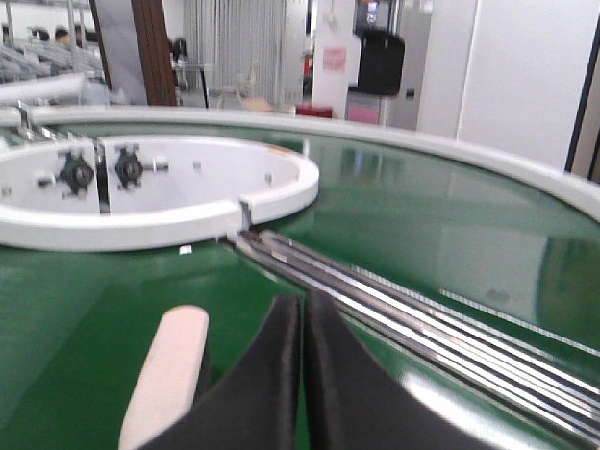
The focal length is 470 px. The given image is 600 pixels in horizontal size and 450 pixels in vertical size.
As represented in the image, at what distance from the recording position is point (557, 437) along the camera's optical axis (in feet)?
1.164

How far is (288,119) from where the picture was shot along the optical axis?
64.17 inches

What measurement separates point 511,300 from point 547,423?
0.199m

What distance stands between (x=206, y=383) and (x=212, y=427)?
32.0 cm

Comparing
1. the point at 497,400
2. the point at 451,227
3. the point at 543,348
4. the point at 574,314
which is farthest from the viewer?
the point at 451,227

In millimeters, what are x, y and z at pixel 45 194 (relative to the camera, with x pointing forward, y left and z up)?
(956, 509, 61)

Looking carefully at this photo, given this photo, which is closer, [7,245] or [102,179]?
[7,245]

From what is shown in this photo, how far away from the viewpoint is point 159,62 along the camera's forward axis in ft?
6.390

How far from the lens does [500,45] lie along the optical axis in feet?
10.231

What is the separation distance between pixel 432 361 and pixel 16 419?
0.332m

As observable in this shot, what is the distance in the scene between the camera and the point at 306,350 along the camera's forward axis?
104 millimetres

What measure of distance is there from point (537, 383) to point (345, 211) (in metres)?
0.453

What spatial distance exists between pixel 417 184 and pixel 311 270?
0.501 m

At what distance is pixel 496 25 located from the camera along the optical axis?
3.103 meters

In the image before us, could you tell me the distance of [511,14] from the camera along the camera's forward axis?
3.030 m

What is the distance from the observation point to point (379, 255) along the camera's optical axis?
2.136 ft

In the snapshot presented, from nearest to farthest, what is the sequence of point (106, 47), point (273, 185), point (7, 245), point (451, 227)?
point (7, 245), point (451, 227), point (273, 185), point (106, 47)

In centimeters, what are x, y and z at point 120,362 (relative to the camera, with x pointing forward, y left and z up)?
(40.9, 15.2, -11.6)

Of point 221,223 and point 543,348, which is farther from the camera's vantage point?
point 221,223

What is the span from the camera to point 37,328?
1.466 ft

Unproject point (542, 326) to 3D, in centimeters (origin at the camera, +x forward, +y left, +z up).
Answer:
(49.8, -25.0, -10.4)

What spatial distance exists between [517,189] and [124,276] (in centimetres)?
80.8

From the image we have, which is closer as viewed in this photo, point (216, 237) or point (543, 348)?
point (543, 348)
